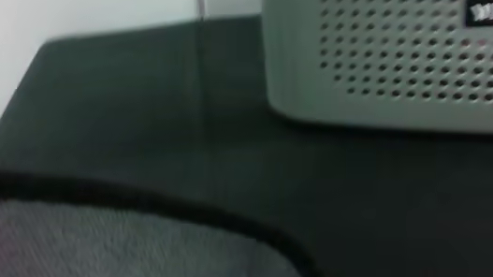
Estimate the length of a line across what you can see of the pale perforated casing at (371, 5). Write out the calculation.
True span ≈ 13.3 cm
Edges: (264, 5), (464, 5)
Span in the image = 464 − 264 = 200 px
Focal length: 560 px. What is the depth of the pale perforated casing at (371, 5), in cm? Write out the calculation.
Distance = focal length × true span ÷ span in the image = 560 × 13.3 ÷ 200 = 37.2 cm
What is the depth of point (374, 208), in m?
0.361
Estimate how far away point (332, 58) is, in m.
0.409
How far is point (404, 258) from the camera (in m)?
0.320
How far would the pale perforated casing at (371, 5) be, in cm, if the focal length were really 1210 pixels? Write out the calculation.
Distance = focal length × true span ÷ span in the image = 1210 × 13.3 ÷ 200 = 80.5 cm
